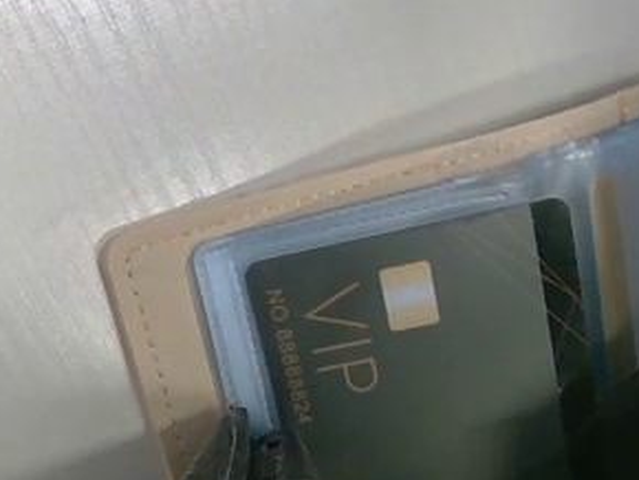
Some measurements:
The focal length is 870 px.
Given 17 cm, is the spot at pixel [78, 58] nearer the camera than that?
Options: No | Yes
Yes
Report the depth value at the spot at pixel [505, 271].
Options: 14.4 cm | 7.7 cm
14.4 cm
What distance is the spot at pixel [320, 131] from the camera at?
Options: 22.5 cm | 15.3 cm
15.3 cm
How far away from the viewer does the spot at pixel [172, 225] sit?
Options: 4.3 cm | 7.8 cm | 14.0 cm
14.0 cm
